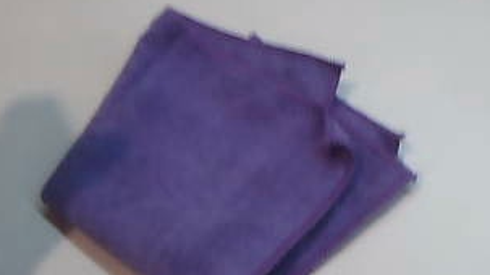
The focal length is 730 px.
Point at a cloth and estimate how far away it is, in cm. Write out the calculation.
Position in the image: (225, 169)
Endpoints: (112, 89), (348, 243)
Size in the image = sqrt((348 - 112)**2 + (243 - 89)**2) = 282 px
True size ~ 16.8 cm
Depth = focal length * true size / size in the image = 730 * 16.8 / 282 = 43.5 cm
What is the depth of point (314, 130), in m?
0.420
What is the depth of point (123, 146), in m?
0.431
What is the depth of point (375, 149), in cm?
40.5
